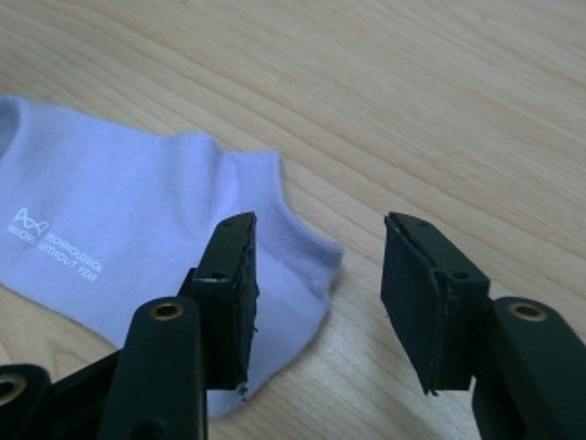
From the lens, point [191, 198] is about 15 centimetres away.
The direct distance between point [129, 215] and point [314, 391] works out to 9 centimetres.
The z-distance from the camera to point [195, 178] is 15 centimetres.
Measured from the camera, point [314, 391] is 12 centimetres away.
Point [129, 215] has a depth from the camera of 15 centimetres.
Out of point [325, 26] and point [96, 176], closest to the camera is point [96, 176].
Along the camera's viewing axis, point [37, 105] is 18 centimetres out.
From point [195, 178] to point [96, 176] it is 5 centimetres.
